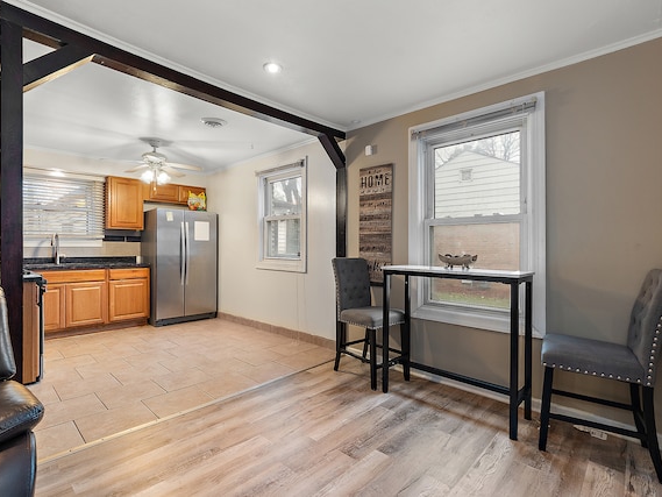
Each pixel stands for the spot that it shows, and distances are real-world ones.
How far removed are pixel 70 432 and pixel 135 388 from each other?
697 mm

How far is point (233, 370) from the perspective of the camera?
3282 millimetres

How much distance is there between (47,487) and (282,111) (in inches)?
117

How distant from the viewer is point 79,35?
6.80 feet

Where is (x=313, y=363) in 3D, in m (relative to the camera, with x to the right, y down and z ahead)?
(-0.17, 1.13, 3.48)

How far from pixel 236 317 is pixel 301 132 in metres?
3.01

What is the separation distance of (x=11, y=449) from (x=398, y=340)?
2.76 m

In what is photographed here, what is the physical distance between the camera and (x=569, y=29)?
205cm

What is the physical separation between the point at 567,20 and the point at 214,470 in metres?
3.10

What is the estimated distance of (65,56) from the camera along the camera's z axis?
2.04m

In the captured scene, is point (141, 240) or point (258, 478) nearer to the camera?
point (258, 478)

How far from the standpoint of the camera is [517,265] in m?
2.67

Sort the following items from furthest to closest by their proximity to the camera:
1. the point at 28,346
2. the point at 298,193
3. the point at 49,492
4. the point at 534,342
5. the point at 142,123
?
1. the point at 298,193
2. the point at 142,123
3. the point at 28,346
4. the point at 534,342
5. the point at 49,492

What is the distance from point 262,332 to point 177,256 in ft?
5.73

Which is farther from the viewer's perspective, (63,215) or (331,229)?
(63,215)

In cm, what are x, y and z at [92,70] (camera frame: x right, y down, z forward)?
(-173, -129, 258)

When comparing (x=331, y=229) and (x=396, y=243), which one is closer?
(x=396, y=243)

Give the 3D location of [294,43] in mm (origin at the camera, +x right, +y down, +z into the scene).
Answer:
(-226, -1290, 2226)

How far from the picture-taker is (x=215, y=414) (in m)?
2.44

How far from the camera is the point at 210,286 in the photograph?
18.5 feet

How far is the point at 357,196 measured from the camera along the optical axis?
145 inches

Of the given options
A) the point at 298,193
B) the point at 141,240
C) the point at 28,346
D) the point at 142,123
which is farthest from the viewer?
the point at 141,240

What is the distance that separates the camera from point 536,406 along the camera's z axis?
2488mm
